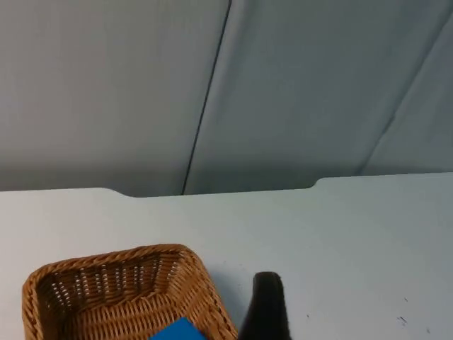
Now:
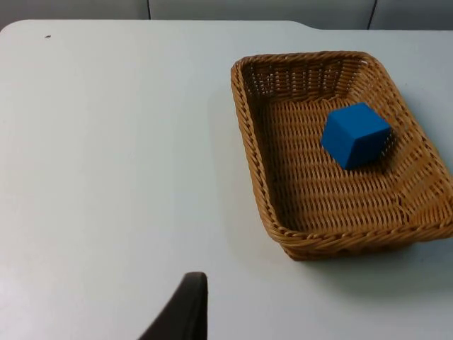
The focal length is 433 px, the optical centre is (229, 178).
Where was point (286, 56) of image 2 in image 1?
[94, 259]
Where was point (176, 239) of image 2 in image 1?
out of view
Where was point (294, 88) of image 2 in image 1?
[106, 290]
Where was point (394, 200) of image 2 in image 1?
out of view
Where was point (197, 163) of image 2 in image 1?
out of view
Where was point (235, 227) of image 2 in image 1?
out of view
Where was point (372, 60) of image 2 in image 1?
[190, 254]
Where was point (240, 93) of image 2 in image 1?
[33, 327]
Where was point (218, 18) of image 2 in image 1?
[15, 183]
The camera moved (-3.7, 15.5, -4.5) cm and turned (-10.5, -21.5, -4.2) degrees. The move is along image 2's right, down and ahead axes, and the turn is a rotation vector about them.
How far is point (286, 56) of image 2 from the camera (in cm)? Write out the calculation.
In image 1: (94, 259)
Lens distortion: small
With the camera's turn undone = (94, 259) rotated by (10.5, 21.5, 4.2) degrees = (259, 172)
Shift in y = 172 - 56 = 116 px
Pixels from centre = 172 - 178 = -6 px
Depth = (focal length × move down - pixels from centre × move ahead) / shift = (433 × 15.5 - (-6) × (-4.5)) / 116 = (6711.5 - 27) / 116 = 6684.5 / 116 = 57.6 cm
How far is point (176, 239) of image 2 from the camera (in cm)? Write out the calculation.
In image 1: out of view, so can't triangulate
Depth by eye ≈ 46.3 cm
